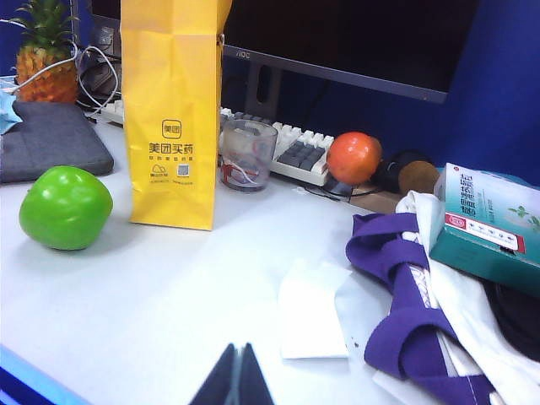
Give the depth of the medicine box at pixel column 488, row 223 relative to the camera. [cm] About 36.7 cm from the camera.
In which direction and by how much should the end effector translate sideways to align with the medicine box in cm? Around 20.7 cm to the right.
In gripper coordinates, how is the bag at pixel column 171, row 37 offset from the fingertips in cm? Travel 9.3 cm to the left, 2.4 cm up and 31.9 cm forward.
Is the green apple left or right of the robot hand? Left, as far as I can tell.
How much approach distance remains between the fingertips and the green apple in cm? That'd be 22.8 cm.
